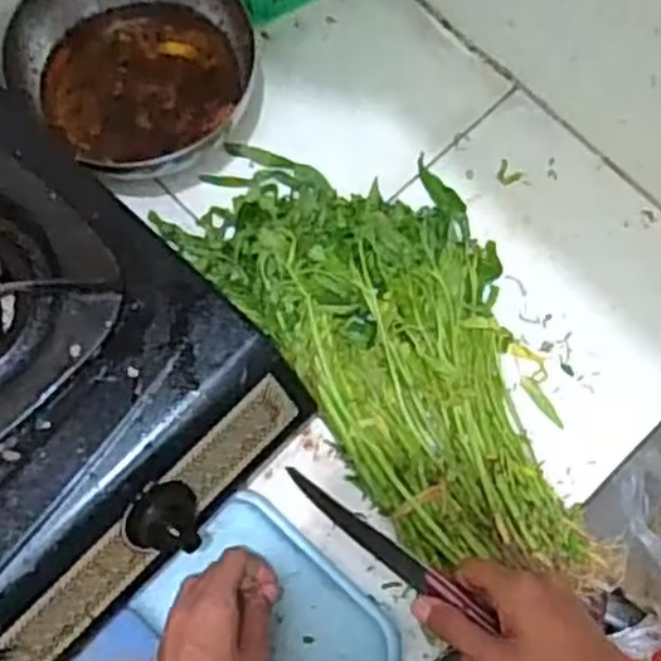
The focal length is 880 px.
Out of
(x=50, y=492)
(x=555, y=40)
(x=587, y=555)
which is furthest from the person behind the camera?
(x=555, y=40)

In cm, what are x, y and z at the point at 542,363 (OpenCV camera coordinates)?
(17.9, 2.8, 73.2)

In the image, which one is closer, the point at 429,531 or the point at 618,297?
the point at 429,531

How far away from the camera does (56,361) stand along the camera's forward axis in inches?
24.20

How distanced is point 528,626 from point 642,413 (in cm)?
28.8

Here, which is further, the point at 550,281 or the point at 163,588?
the point at 550,281

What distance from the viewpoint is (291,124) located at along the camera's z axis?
0.810 m

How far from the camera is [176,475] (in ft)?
2.021

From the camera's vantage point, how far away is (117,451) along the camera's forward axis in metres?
0.597

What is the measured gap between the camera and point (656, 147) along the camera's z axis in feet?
2.446

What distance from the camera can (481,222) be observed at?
77.8cm

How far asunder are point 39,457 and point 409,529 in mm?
268

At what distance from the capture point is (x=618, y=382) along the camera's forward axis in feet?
2.382

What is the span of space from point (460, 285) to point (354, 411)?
0.143 metres

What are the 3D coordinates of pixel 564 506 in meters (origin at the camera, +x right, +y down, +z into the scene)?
(0.185, 0.139, 0.674)

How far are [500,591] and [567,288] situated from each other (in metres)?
0.327

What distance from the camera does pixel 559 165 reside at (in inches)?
31.40

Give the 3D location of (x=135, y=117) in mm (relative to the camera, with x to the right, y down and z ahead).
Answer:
(-166, -180, 781)

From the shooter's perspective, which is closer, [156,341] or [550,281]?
[156,341]

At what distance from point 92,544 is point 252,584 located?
0.376ft

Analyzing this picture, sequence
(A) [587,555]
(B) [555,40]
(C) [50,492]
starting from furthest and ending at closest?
(B) [555,40] → (A) [587,555] → (C) [50,492]

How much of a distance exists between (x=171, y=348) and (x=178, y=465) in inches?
3.22

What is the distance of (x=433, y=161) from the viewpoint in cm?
79.9
